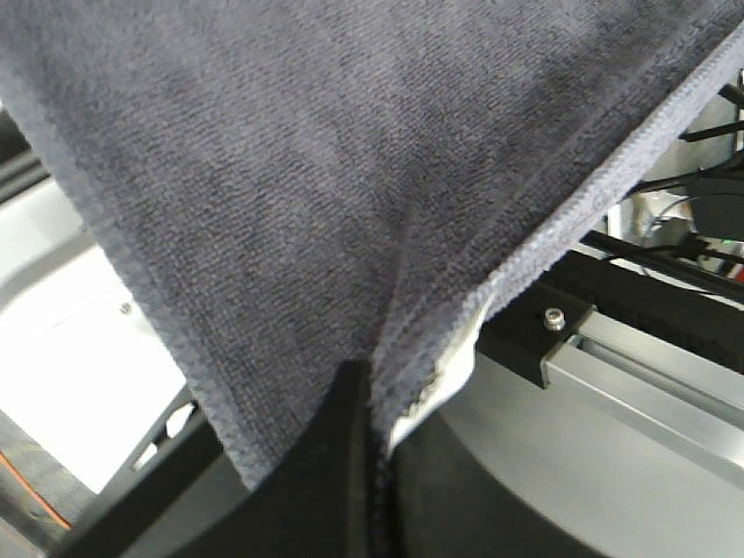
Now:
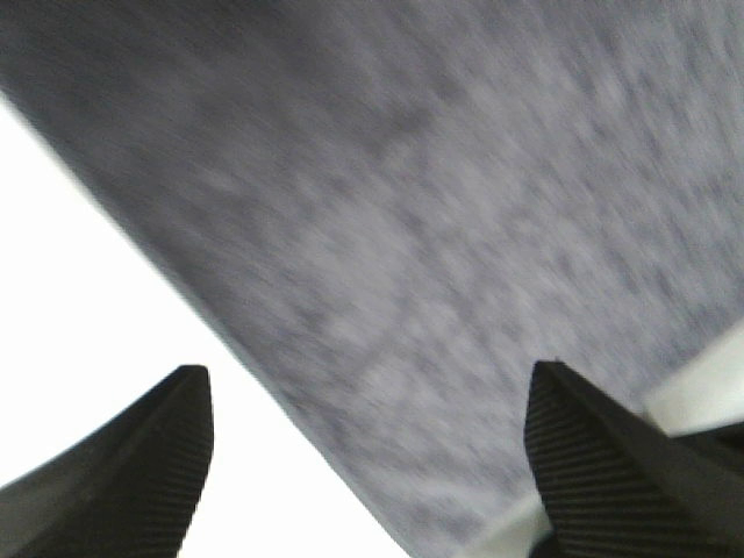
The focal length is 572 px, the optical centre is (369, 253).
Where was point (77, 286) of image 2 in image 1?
out of view
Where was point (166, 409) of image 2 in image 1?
on the gripper
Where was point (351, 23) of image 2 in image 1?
out of view
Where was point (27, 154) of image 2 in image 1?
out of view
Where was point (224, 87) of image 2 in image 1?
out of view
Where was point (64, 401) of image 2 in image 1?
out of view
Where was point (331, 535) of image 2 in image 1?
out of view
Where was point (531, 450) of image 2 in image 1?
on the gripper
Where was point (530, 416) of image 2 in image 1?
on the gripper
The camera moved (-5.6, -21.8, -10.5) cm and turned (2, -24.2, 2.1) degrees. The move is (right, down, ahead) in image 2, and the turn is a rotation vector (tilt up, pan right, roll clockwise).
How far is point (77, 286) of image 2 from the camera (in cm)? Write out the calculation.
In image 1: out of view, so can't triangulate
Depth ≈ 22.8 cm
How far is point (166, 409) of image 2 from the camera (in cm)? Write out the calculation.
In image 1: it moves with the camera, so can't triangulate
Depth ≈ 9.6 cm
